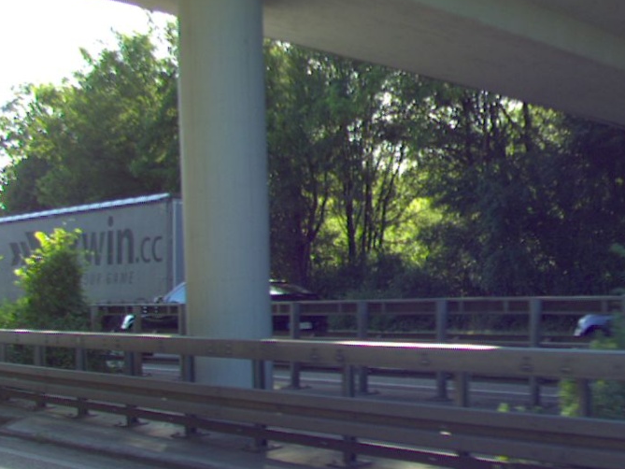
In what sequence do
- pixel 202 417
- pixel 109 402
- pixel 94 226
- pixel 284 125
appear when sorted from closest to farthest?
pixel 202 417 → pixel 109 402 → pixel 94 226 → pixel 284 125

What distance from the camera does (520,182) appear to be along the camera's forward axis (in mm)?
27904

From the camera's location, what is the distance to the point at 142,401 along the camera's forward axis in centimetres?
998

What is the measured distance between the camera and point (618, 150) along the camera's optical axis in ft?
83.6

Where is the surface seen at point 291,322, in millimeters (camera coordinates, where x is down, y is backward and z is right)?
(1159, -12684, -252)

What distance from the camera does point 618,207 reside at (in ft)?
83.2

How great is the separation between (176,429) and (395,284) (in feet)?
69.1

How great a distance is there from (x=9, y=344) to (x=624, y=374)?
9898 mm

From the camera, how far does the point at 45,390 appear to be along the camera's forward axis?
11997 mm

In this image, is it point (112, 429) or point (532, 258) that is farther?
point (532, 258)

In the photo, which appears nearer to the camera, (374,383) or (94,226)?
(374,383)

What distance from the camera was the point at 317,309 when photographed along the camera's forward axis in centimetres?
1260

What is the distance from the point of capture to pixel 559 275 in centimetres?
2670

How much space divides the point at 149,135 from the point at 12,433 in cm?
3100

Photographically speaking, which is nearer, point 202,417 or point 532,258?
point 202,417

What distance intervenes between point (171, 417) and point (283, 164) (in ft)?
93.0

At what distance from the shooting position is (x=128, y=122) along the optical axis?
45066mm

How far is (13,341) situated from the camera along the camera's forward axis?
1334 centimetres

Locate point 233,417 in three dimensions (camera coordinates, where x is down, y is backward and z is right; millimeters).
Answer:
(1636, -8649, -704)

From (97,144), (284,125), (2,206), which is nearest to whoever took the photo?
(284,125)

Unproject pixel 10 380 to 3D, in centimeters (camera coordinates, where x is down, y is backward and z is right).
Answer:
(191, -1297, -394)

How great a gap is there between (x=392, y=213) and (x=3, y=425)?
952 inches

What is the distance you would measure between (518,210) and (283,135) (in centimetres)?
1020
